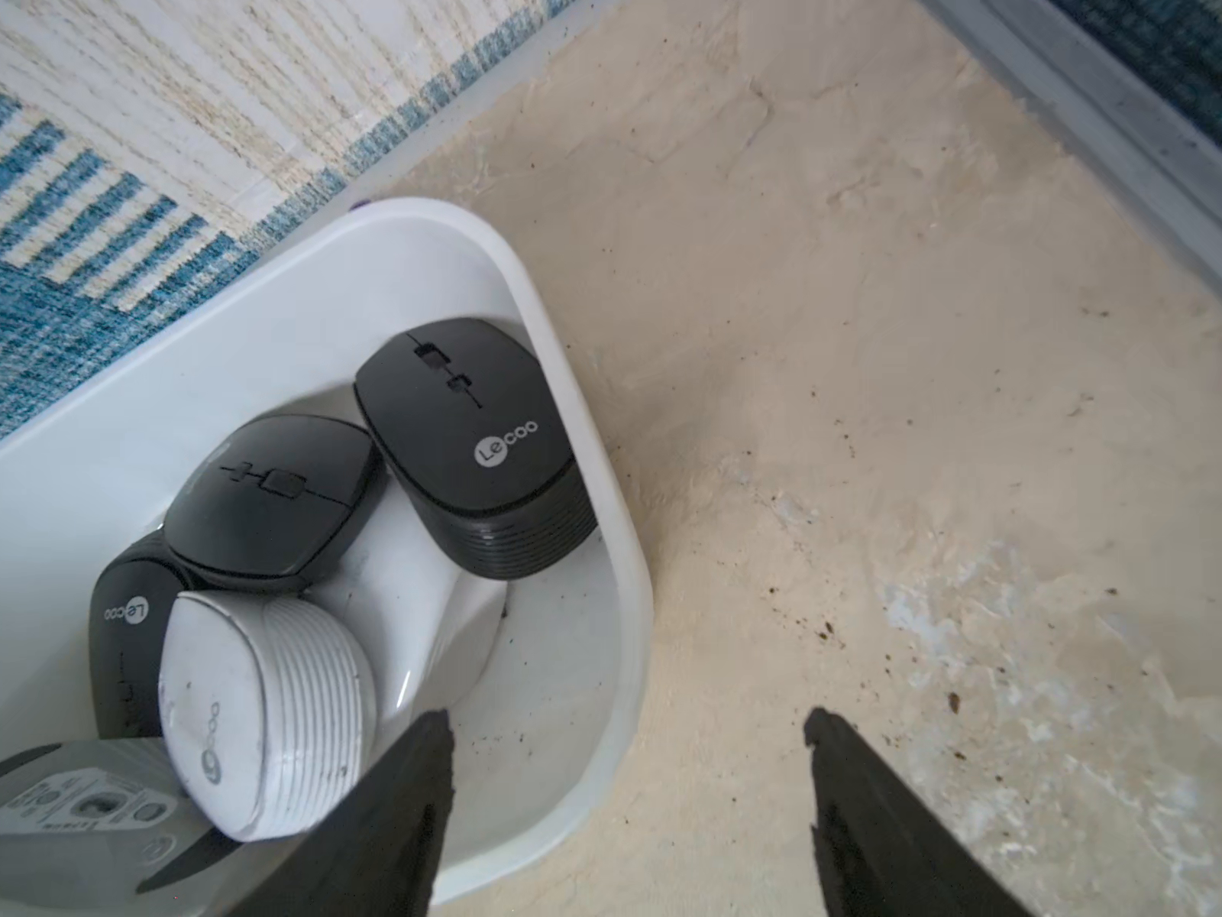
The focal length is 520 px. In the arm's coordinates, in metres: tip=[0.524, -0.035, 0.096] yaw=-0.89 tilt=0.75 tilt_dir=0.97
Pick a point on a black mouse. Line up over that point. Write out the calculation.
Black mouse: at (273, 504)
Where the gripper would land: (695, 678)
Gap right in the picture ≈ -0.123 m
Gap up in the picture ≈ 0.050 m
Picture right, in the arm's axes = (cos(yaw), sin(yaw)) = (cos(-0.89), sin(-0.89)) = (0.629, -0.777)
Picture up, in the arm's axes = (-sin(yaw), cos(yaw)) = (0.777, 0.629)
Move = gap right × picture right + gap up × picture up = -0.123 × (0.629, -0.777) + 0.050 × (0.777, 0.629) = (-0.039, 0.127) m
New position = tip + move = (0.524, -0.035) + (-0.039, 0.127) = (0.485, 0.092) m
Distance to move = √((-0.039)² + 0.127²) = 0.133 m
Lined up already (within 0.02 m)? 0.133 ≥ 0.02, so no
